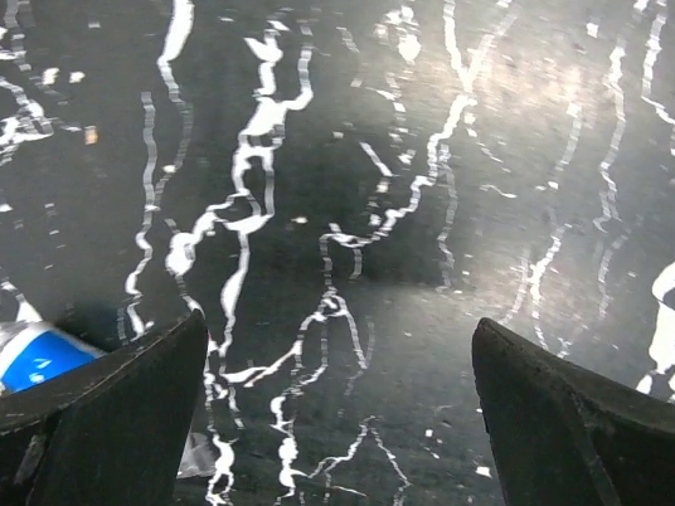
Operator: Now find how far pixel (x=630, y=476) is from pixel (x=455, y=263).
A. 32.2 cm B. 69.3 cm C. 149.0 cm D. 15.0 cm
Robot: D
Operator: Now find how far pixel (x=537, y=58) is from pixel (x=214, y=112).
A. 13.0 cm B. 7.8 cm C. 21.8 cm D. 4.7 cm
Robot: A
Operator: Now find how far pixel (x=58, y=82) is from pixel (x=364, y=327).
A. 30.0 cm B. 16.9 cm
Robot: B
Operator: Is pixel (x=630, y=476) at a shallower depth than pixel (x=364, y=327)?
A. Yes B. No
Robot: A
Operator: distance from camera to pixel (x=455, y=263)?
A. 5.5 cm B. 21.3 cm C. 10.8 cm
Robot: B
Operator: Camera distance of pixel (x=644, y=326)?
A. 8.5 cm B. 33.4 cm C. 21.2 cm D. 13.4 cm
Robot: C
